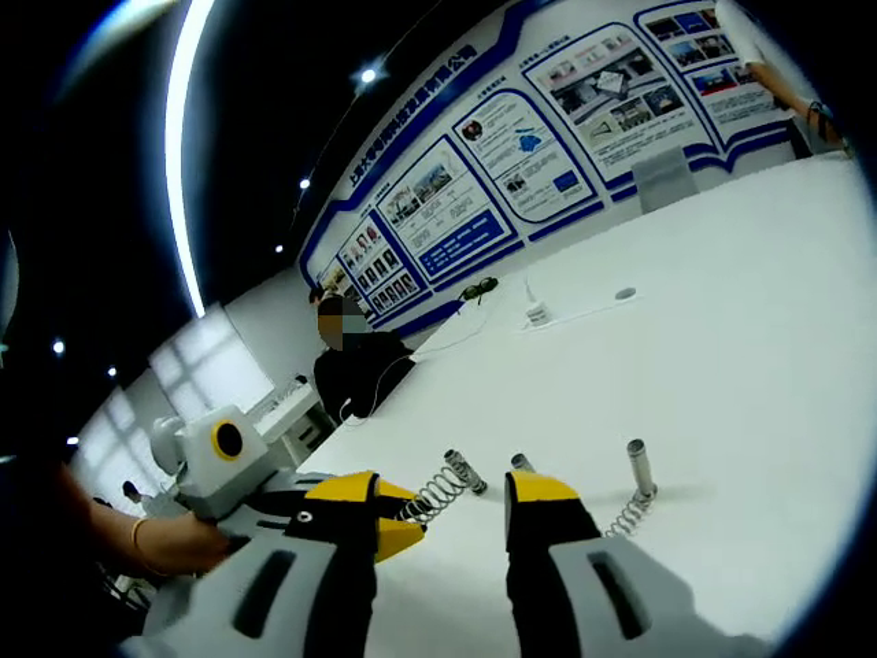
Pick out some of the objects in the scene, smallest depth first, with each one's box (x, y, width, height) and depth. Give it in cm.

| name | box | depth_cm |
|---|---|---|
| metal cylinder | [626, 439, 30, 60] | 12.9 |
| metal spring | [604, 491, 52, 46] | 13.7 |
| metal cylinder | [444, 450, 44, 45] | 24.3 |
| white charger | [525, 276, 26, 50] | 51.0 |

